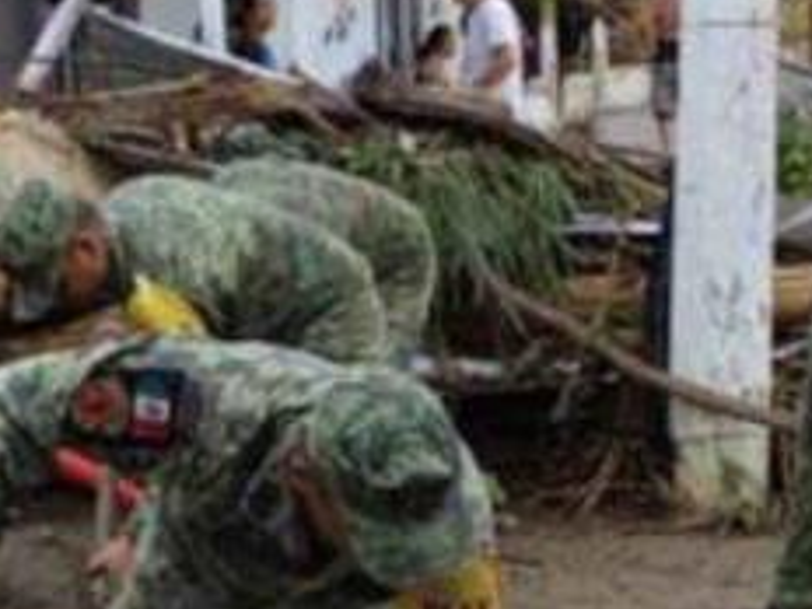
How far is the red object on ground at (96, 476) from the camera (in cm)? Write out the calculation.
Opposite edges: (53, 457), (142, 500)
True size ≈ 23.3 cm
Apparent size = sqrt((142 - 53)^2 + (500 - 457)^2) = 99 px
Focal length ≈ 2430 px
Depth = focal length * true size / apparent size = 2430 * 23.3 / 99 = 571.9 cm
